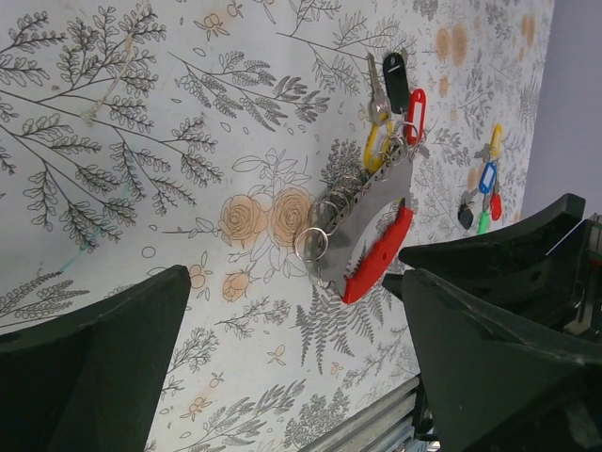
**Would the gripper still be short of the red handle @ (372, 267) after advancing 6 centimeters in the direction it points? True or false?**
True.

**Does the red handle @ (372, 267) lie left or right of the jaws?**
Right.

